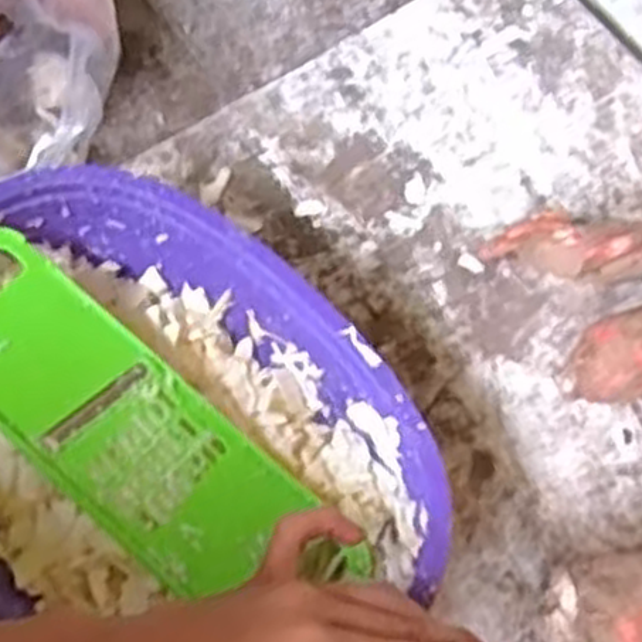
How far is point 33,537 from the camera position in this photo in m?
0.523

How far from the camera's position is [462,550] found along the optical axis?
580mm

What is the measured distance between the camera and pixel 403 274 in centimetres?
63.9

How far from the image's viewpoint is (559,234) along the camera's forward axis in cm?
62.8

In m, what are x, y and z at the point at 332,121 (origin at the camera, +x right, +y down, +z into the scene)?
(0.007, -0.129, 0.679)

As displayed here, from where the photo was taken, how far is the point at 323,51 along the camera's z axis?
2.299 feet

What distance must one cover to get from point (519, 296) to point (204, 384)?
202mm

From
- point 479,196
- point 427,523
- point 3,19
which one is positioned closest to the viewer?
point 427,523

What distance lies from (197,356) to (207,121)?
177mm

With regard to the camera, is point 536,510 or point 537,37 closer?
point 536,510

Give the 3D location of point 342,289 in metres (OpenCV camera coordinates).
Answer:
(0.012, -0.019, 0.630)

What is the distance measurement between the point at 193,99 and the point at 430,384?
239 mm

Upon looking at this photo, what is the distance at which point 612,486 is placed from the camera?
23.83 inches

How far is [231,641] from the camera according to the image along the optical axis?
0.425 m

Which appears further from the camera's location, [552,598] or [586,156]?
[586,156]

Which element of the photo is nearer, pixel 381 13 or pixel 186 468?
pixel 186 468

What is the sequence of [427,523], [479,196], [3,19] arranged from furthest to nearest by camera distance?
[479,196]
[3,19]
[427,523]

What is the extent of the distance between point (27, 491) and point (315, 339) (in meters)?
0.164

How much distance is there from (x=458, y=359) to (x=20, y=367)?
249mm

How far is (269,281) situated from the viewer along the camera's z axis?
0.556m

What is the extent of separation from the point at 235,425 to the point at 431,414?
0.121m

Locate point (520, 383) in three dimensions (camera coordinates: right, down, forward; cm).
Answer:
(11.5, 3.5, 62.1)

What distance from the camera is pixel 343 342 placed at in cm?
53.8
